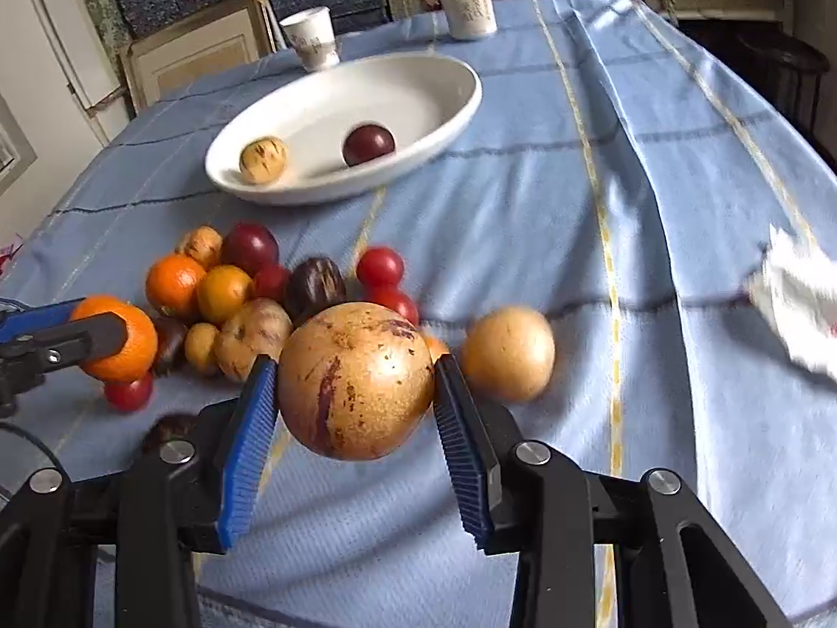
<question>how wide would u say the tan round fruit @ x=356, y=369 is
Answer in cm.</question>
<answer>4.0 cm.</answer>
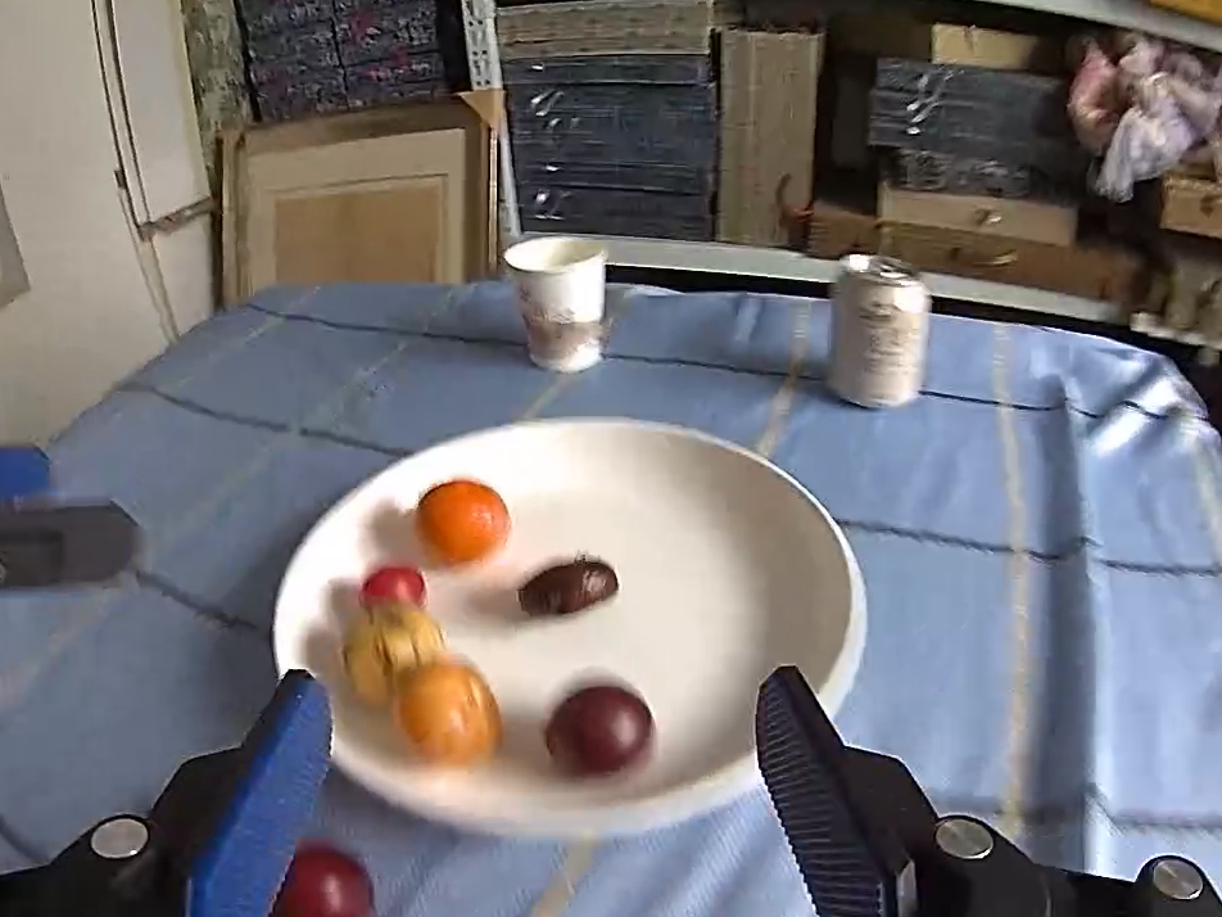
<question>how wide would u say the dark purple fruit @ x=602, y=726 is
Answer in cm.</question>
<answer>3.8 cm.</answer>
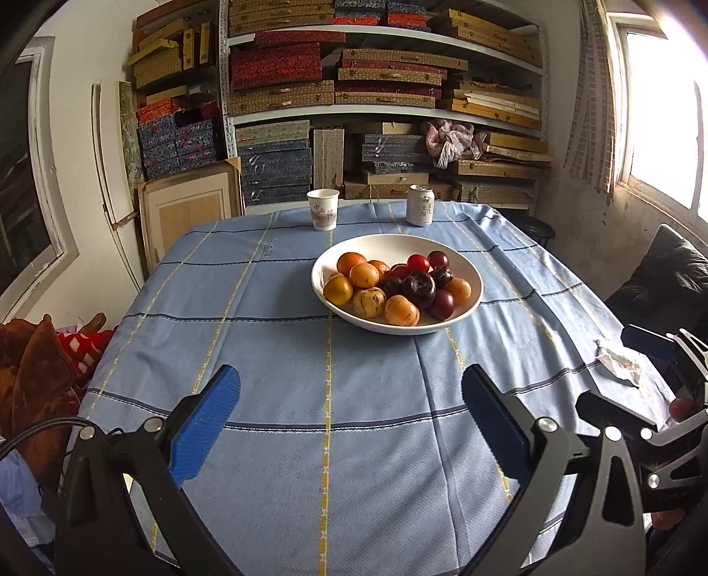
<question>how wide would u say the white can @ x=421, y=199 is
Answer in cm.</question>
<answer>6.2 cm.</answer>
